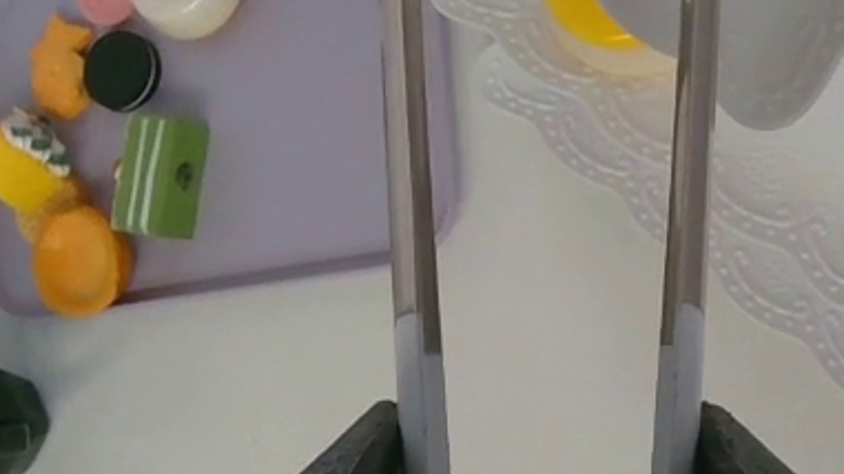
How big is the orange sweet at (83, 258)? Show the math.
Real span: about 6.0 cm
Opposite edges: (83, 207), (83, 315)
Span in pixels = 315 - 207 = 108 px
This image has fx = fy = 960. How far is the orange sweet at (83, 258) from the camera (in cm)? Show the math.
Depth = focal length * real span / span in pixels = 960 * 6.0 / 108 = 53.3 cm
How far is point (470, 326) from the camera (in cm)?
48.1
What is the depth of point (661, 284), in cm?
45.2
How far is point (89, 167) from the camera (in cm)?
55.3
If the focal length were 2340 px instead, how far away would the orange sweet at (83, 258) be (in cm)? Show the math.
Depth = focal length * real span / span in pixels = 2340 * 6.0 / 108 = 130.0 cm
